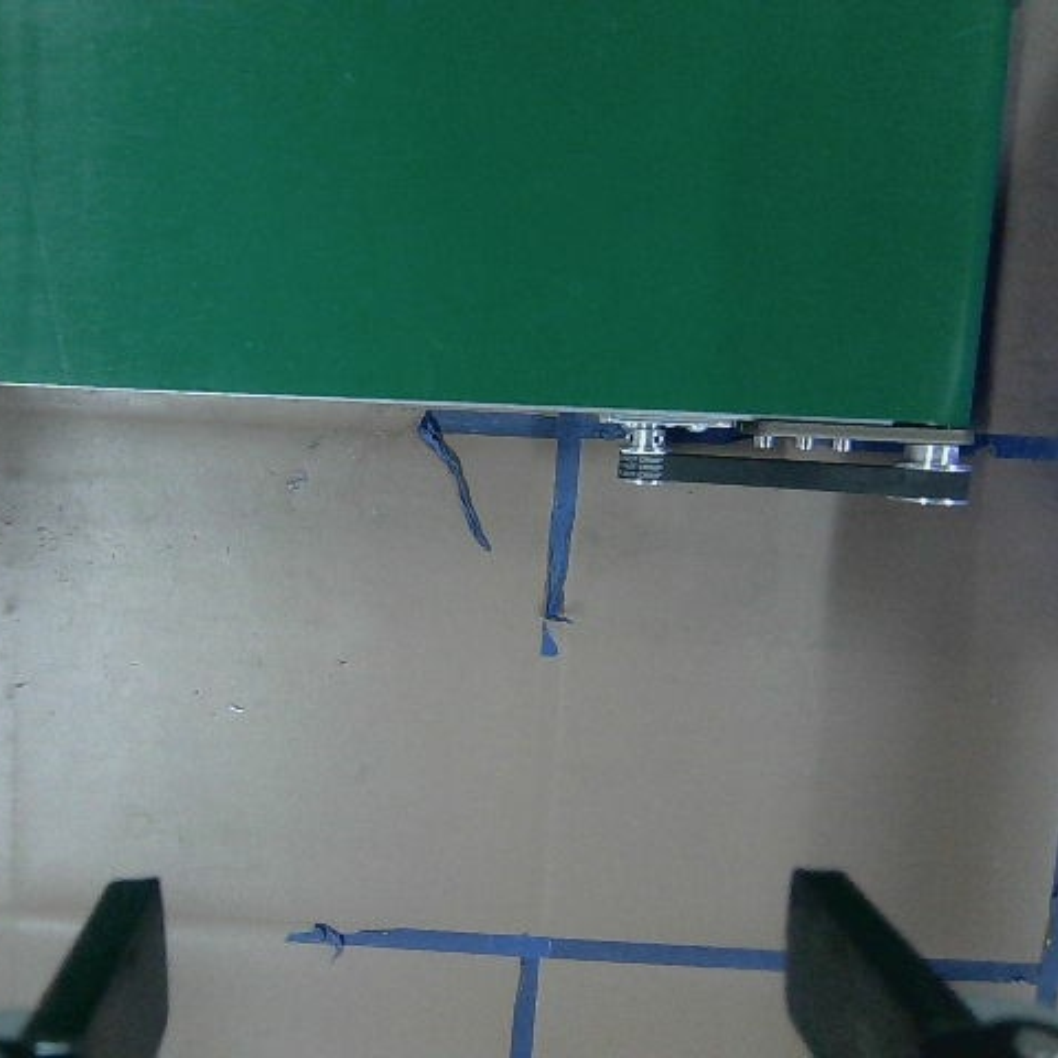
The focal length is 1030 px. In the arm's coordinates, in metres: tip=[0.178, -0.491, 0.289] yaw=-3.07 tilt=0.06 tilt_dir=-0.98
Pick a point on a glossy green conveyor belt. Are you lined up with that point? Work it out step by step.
Glossy green conveyor belt: pixel (594, 203)
Spot straight below the gripper: (443, 618)
Offset right in the image ≈ 0.057 m
Offset up in the image ≈ 0.159 m
Image right, in the arm's axes = (cos(yaw), sin(yaw)) = (cos(-3.07), sin(-3.07)) = (-0.997, -0.072)
Image up, in the arm's axes = (-sin(yaw), cos(yaw)) = (0.072, -0.997)
Move = offset right × image right + offset up × image up = 0.057 × (-0.997, -0.072) + 0.159 × (0.072, -0.997) = (-0.045, -0.163) m
New position = tip + move = (0.178, -0.491) + (-0.045, -0.163) = (0.133, -0.654) m
Length of the move = √((-0.045)² + (-0.163)²) = 0.169 m
Lined up (within 0.02 m)? 0.169 ≥ 0.02, so no
